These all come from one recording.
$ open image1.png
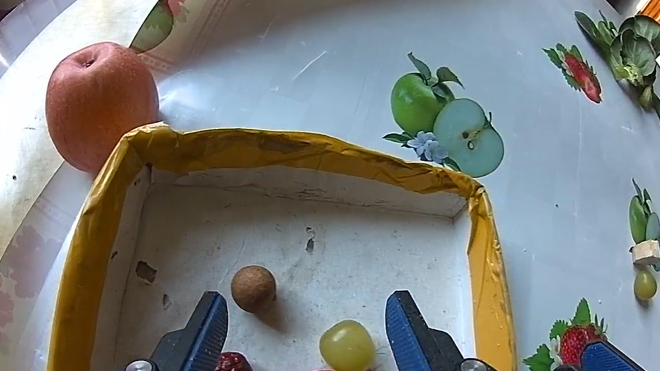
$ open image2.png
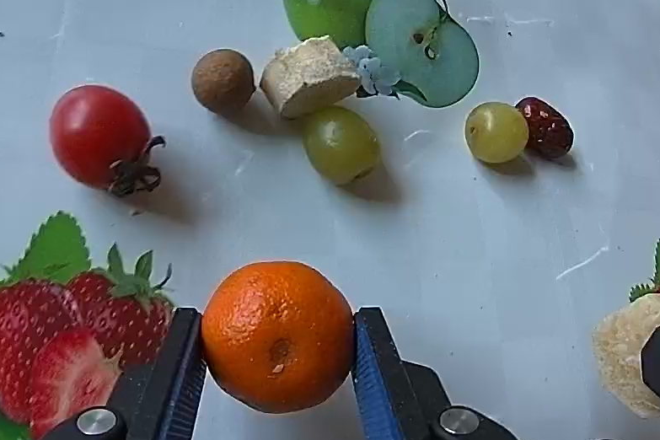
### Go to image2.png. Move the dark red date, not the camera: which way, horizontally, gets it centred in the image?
Left.

